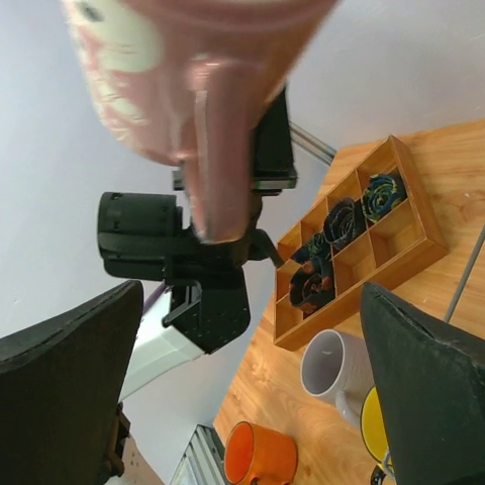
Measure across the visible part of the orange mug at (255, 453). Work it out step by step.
Physical span ≈ 11.3 cm
Edge pixels: (225, 453), (296, 453)
Apparent span = 296 - 225 = 71 px
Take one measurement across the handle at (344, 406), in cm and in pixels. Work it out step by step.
Physical span ≈ 4.4 cm
Edge pixels: (337, 394), (357, 427)
Apparent span = sqrt((357 - 337)^2 + (427 - 394)^2) = 39 px
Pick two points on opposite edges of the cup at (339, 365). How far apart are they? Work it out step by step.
Physical span ≈ 9.1 cm
Edge pixels: (327, 402), (350, 334)
Apparent span = sqrt((350 - 327)^2 + (402 - 334)^2) = 72 px
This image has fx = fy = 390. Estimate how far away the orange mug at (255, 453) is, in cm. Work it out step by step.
Distance = focal length * physical span / apparent span = 390 * 11.3 / 71 = 62.1 cm
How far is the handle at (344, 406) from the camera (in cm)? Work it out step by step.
Distance = focal length * physical span / apparent span = 390 * 4.4 / 39 = 44.0 cm
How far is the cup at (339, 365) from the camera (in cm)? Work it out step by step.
Distance = focal length * physical span / apparent span = 390 * 9.1 / 72 = 49.3 cm
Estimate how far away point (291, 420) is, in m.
0.659
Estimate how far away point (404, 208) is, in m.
0.591
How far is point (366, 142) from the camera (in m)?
0.849
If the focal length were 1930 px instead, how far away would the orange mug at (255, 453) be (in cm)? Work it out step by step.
Distance = focal length * physical span / apparent span = 1930 * 11.3 / 71 = 307.2 cm
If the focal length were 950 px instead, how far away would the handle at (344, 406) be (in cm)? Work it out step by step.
Distance = focal length * physical span / apparent span = 950 * 4.4 / 39 = 107.2 cm
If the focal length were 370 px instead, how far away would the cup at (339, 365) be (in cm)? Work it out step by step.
Distance = focal length * physical span / apparent span = 370 * 9.1 / 72 = 46.8 cm
